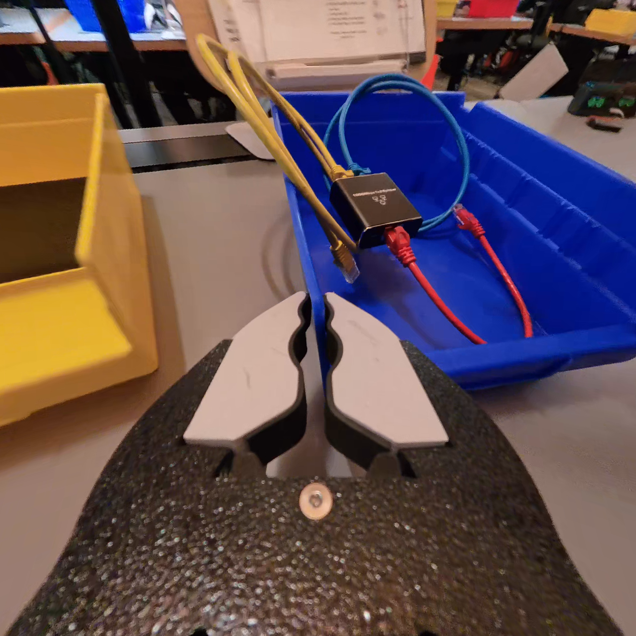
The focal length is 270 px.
With the spot at pixel [225, 511] set to zero depth, the spot at pixel [66, 97] sits at 0.207 metres.
Of the spot at pixel [65, 299] and the spot at pixel [556, 54], the shallower in depth is the spot at pixel [65, 299].
The range offset of the spot at pixel [30, 24] beyond the spot at pixel [541, 369] is 0.909 metres.
Along the camera's viewing axis, the spot at pixel [366, 149] is 0.303 metres out.
From the spot at pixel [541, 369] to the spot at pixel [66, 97] it is 0.445 metres.
The direct distance between the spot at pixel [366, 149] and the spot at pixel [556, 54] works out to 3.505 metres.
